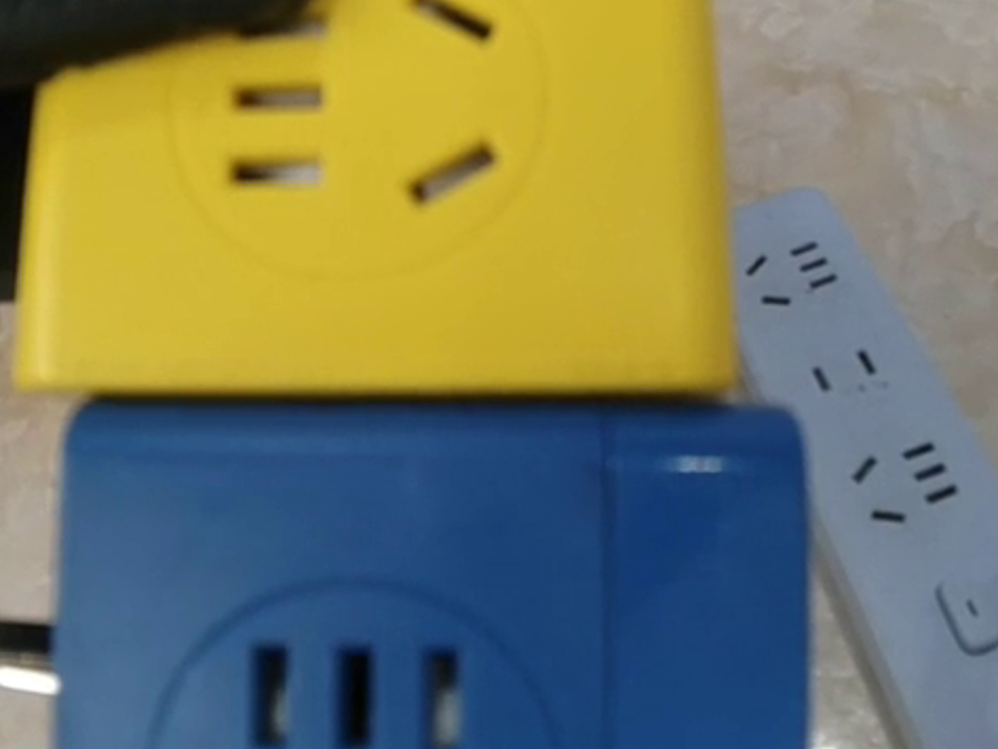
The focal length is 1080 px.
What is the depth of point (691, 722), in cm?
7.3
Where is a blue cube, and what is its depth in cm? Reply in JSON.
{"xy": [418, 625], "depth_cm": 7.5}
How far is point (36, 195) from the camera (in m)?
0.086
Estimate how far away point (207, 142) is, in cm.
8.5
